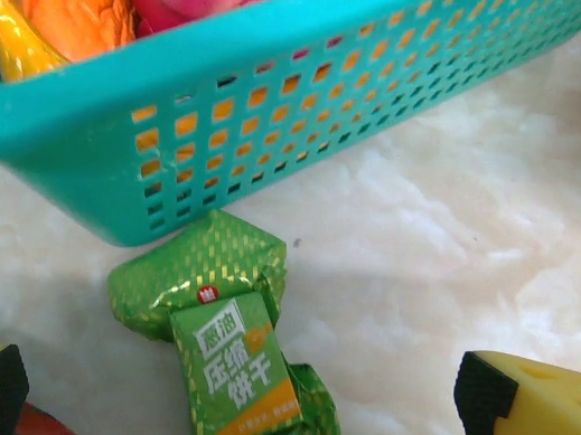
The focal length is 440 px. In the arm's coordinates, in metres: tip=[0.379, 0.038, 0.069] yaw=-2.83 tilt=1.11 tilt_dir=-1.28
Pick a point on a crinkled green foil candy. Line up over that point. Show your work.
Crinkled green foil candy: pixel (222, 369)
Spot straight below the gripper: (234, 413)
Error right in the picture ≈ -0.003 m
Error up in the picture ≈ 0.013 m
Picture right, in the arm's axes = (cos(yaw), sin(yaw)) = (cos(-2.83), sin(-2.83)) = (-0.952, -0.307)
Picture up, in the arm's axes = (-sin(yaw), cos(yaw)) = (0.307, -0.952)
Move = error right · picture right + error up · picture up = -0.003 · (-0.952, -0.307) + 0.013 · (0.307, -0.952) = (0.007, -0.011) m
Goal = tip + move = (0.379, 0.038) + (0.007, -0.011) = (0.386, 0.027) m
Length of the move = √(0.007² + (-0.011)²) = 0.013 m
Already lined up (within 0.02 m)? 0.013 < 0.02, so yes
